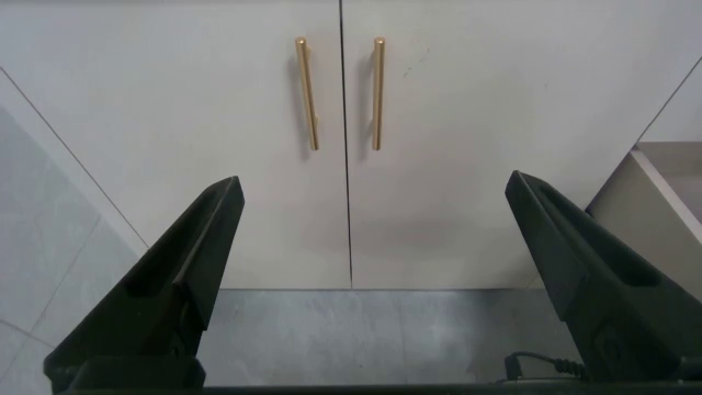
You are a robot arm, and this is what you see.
Q1. What's the z-distance of point 188,139 from the camera?
A1. about 46.0 centimetres

Q2. In this picture, how far from the camera is point 119,170?
A2. about 49.2 centimetres

Q3. Tell me the distance from the viewpoint to point 423,103.
A3. about 43.9 centimetres

Q4. I'm wondering how far point 329,30 is from point 208,47.
A4. about 12.6 centimetres

Q5. Please give distance of point 71,291 from point 188,139.
A5. about 28.4 centimetres

